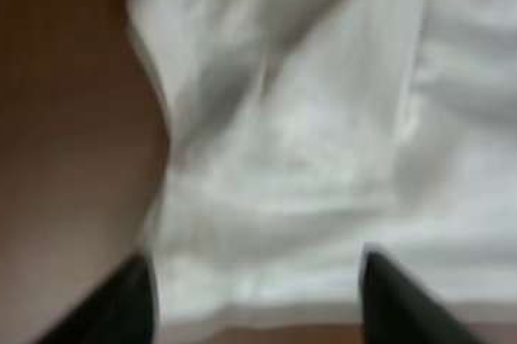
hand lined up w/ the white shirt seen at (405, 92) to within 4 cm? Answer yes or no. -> No
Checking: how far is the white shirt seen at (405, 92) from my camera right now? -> 24.3 cm
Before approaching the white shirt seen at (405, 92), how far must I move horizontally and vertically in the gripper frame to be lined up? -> Right 7.5 cm and down 2.8 cm
